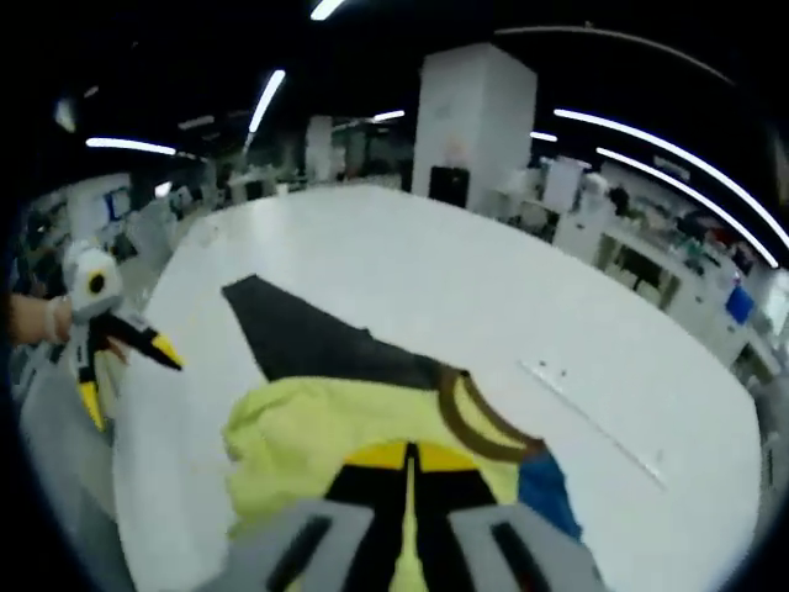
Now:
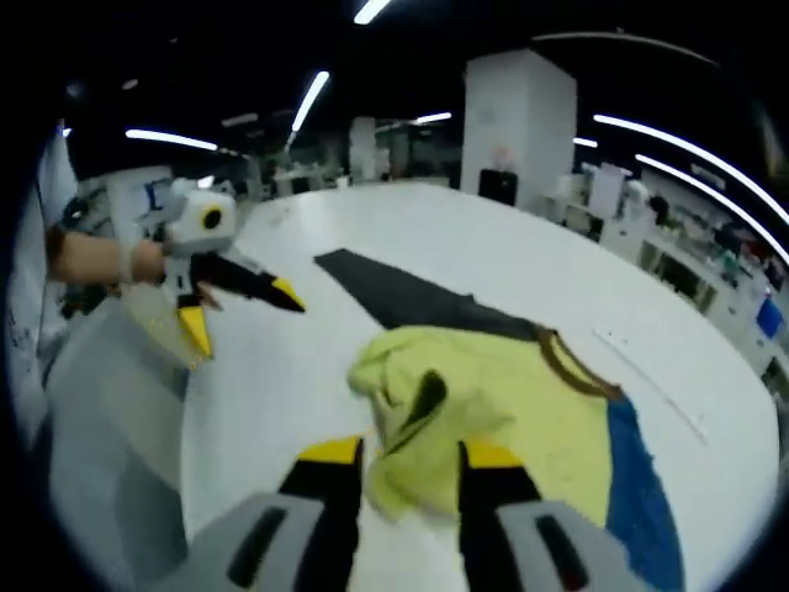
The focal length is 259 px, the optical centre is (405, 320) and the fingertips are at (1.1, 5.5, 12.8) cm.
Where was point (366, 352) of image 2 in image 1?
[239, 409]
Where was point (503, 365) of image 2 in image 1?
[386, 425]
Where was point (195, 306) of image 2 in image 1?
[90, 381]
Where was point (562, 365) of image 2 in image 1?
[464, 421]
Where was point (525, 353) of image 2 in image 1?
[418, 406]
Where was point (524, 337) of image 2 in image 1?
[420, 384]
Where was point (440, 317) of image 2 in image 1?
[324, 362]
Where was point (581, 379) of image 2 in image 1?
[487, 437]
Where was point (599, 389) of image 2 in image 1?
[512, 448]
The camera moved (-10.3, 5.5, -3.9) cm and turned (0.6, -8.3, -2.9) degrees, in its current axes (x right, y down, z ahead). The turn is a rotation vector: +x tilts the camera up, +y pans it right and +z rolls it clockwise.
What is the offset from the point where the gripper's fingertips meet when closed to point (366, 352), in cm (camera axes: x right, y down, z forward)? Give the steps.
Match in image 1: (239, 409)
Lens distortion: too large to triangulate
Depth by eye: about 28.4 cm
Right of the camera = (x - centre x) * depth / focal length = (366 - 405) * 28.4 / 259 = -4.3 cm
Down from the camera = (y - centre y) * depth / focal length = (352 - 320) * 28.4 / 259 = 3.5 cm
Offset = (right, down, depth) - fingertips = (-4.3, 3.5, 28.4) - (1.1, 5.5, 12.8) = (-5.4, -2.0, 15.6) cm
Between the fingers? no
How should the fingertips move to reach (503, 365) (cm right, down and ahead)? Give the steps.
Match in image 1: (386, 425)
Lens distortion: too large to triangulate
Depth by eye: about 28.1 cm
Right of the camera: about 11.3 cm
Down from the camera: about 5.2 cm
Offset = (right, down, depth) - fingertips = (11.3, 5.2, 28.1) - (1.1, 5.5, 12.8) = (10.2, -0.3, 15.3) cm
Between the fingers? no
